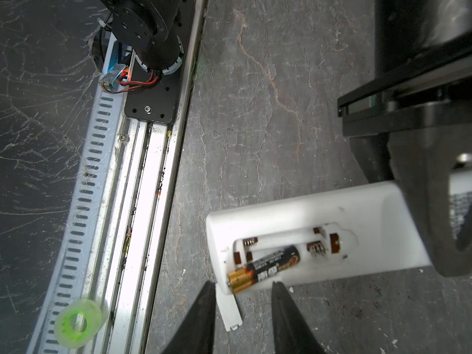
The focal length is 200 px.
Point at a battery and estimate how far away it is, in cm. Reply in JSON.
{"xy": [281, 260], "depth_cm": 11.1}
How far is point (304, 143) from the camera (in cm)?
32.3
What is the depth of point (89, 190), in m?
0.280
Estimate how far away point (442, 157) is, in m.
0.082
